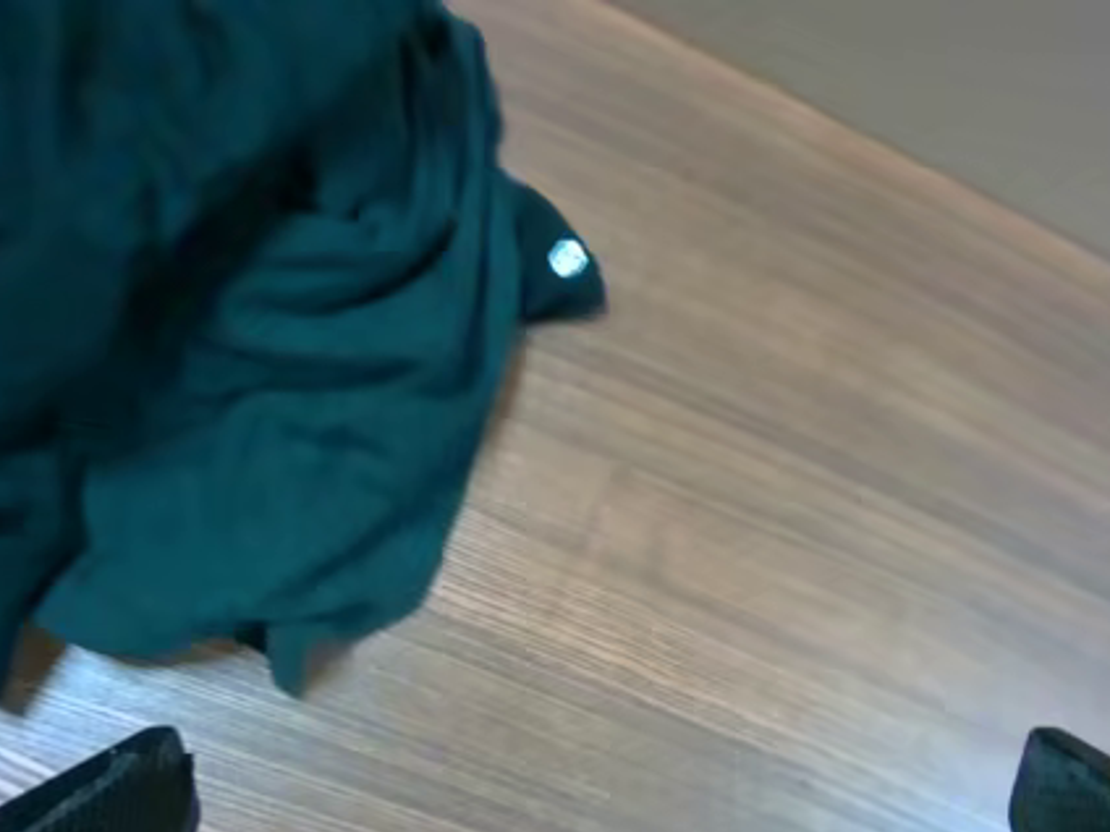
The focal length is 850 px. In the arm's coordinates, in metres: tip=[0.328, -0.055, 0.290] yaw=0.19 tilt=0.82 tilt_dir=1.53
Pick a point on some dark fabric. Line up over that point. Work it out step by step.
Dark fabric: at (166, 244)
Spot straight below the gripper: (444, 767)
Offset right in the image ≈ -0.119 m
Offset up in the image ≈ 0.179 m
Image right, in the arm's axes = (cos(yaw), sin(yaw)) = (cos(0.19), sin(0.19)) = (0.982, 0.189)
Image up, in the arm's axes = (-sin(yaw), cos(yaw)) = (-0.189, 0.982)
Move = offset right × image right + offset up × image up = -0.119 × (0.982, 0.189) + 0.179 × (-0.189, 0.982) = (-0.151, 0.153) m
Target = tip + move = (0.328, -0.055) + (-0.151, 0.153) = (0.177, 0.098) m
Distance to move = √((-0.151)² + 0.153²) = 0.215 m
Lined up before the move (within 0.02 m)? 0.215 ≥ 0.02, so no
